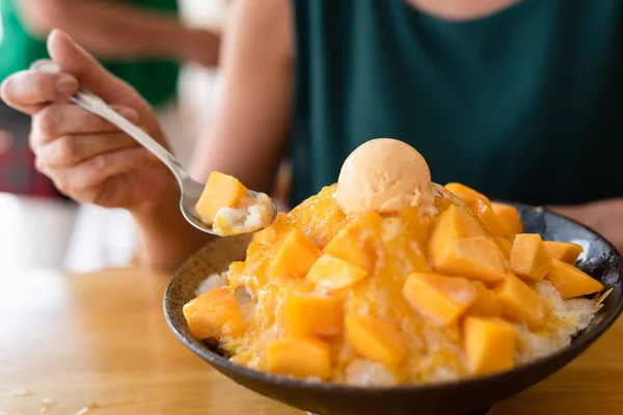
Looking at the picture, what's the actual width of the scoop of mango ice cream, in centimeters? Somewhere near 4.3 cm.
Which one's further back, the metal spoon at pixel (149, 144) or the scoop of mango ice cream? The metal spoon is farther.
In the real world which is larger: the diced mango at pixel (439, 296) or the ice shaving on table? my pick is the ice shaving on table
